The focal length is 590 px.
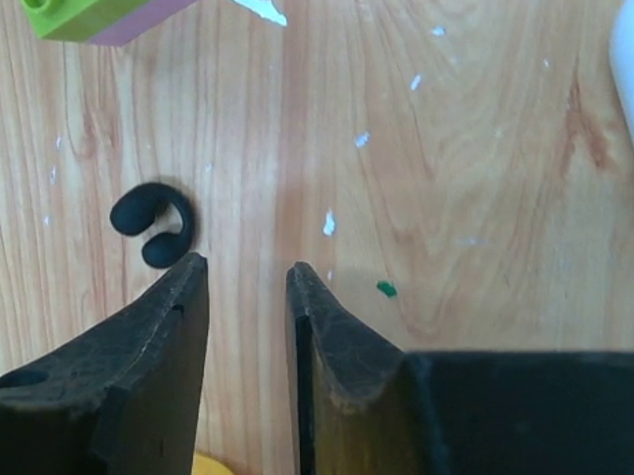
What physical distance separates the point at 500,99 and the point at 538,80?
0.010 m

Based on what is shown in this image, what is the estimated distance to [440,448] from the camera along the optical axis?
0.034 metres

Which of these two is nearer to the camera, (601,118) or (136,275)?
(601,118)

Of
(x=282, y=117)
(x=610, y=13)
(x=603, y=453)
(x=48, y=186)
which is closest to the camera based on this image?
(x=603, y=453)

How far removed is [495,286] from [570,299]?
19mm

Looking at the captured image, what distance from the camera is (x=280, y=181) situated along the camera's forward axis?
0.173 meters

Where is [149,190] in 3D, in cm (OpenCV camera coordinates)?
(-5.1, -1.4, 17.4)

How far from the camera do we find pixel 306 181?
17.1 centimetres

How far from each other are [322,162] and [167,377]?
0.088 metres

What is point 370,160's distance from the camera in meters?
0.166

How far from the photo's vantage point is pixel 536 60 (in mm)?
151

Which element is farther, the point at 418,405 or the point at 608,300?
the point at 608,300

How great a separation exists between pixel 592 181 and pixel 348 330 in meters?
0.092

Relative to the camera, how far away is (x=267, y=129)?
17.0cm

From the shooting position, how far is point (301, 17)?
159mm

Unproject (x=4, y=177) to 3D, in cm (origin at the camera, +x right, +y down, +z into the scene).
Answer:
(-10.8, -2.1, 19.3)

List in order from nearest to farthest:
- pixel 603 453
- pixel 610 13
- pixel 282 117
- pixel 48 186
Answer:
1. pixel 603 453
2. pixel 610 13
3. pixel 282 117
4. pixel 48 186

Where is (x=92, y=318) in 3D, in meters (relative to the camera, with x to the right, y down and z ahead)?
(-0.078, 0.028, 0.200)

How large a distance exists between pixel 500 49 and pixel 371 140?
40mm

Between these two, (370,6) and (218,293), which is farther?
(218,293)

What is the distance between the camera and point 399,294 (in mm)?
174

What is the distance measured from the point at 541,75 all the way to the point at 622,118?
0.022 m

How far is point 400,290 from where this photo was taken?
174 mm
